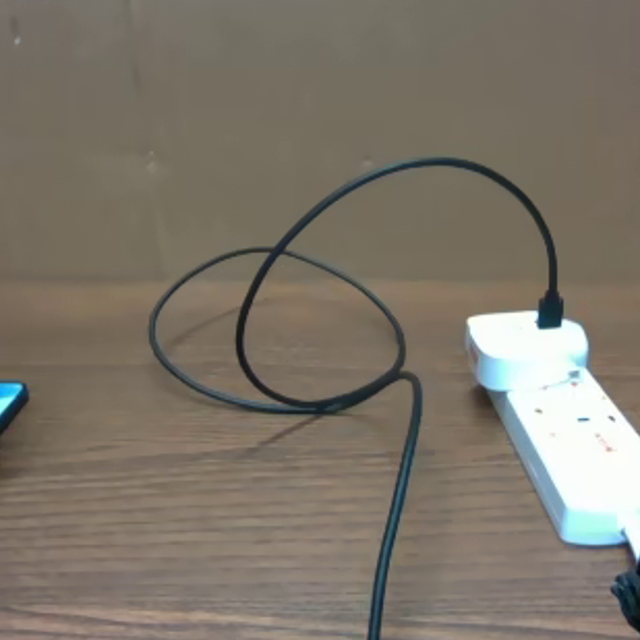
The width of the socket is 6.5 cm.
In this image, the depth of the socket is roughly 37.3 cm.
